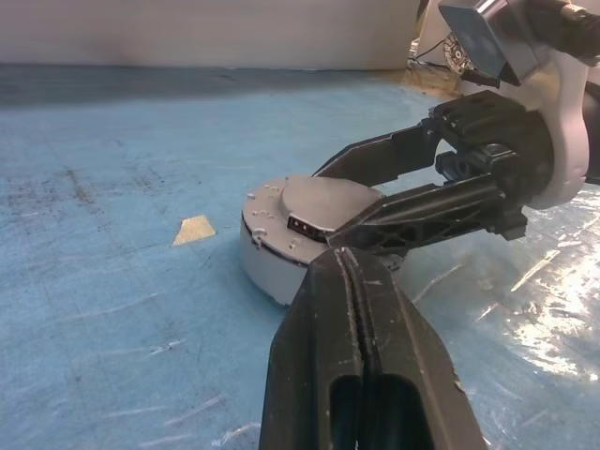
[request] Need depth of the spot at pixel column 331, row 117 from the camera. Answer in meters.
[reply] 0.49
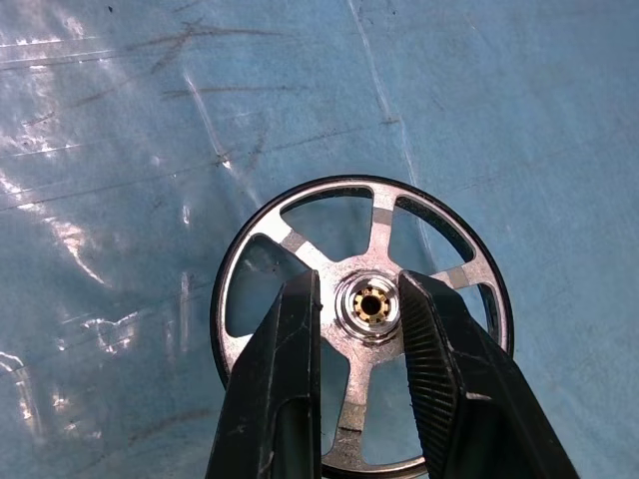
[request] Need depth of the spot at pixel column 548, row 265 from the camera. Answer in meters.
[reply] 0.17
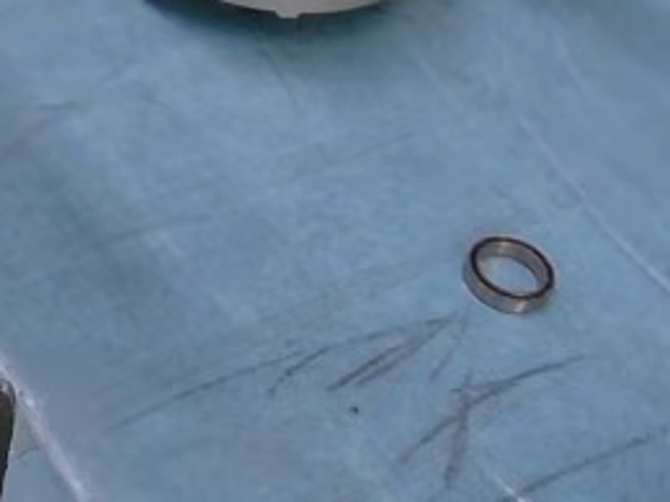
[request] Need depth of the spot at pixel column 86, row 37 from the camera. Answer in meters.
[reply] 0.26
